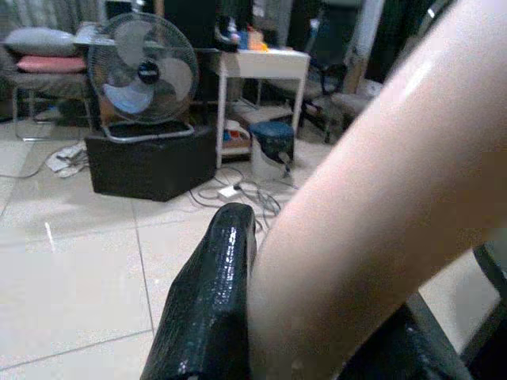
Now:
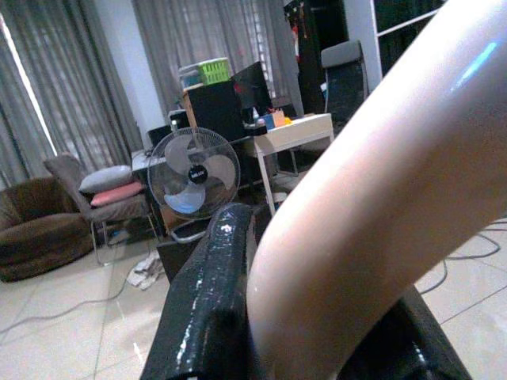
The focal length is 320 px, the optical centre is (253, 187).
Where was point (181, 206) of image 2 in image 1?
[122, 102]
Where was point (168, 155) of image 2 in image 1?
[119, 39]
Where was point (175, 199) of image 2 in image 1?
[116, 93]
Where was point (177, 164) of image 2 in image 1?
[127, 52]
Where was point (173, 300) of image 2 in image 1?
on the gripper
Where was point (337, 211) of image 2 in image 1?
moved
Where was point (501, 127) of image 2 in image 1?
out of view
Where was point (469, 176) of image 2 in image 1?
out of view
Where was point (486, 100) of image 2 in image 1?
out of view
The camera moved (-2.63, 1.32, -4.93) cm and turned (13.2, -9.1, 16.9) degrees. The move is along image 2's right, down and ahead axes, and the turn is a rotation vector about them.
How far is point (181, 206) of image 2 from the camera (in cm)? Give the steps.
In image 1: (122, 102)
Lens distortion: small
Without the rotation = (122, 102) rotated by (-13.2, 9.1, -16.9) degrees = (173, 210)
Shift in x = 173 - 181 = -8 px, too small to triangulate
Depth ≈ 134.8 cm
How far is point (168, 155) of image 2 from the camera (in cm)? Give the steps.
In image 1: (119, 39)
Lens distortion: small
Without the rotation = (119, 39) rotated by (-13.2, 9.1, -16.9) degrees = (159, 158)
Shift in x = 159 - 168 = -9 px, too small to triangulate
Depth ≈ 132.9 cm
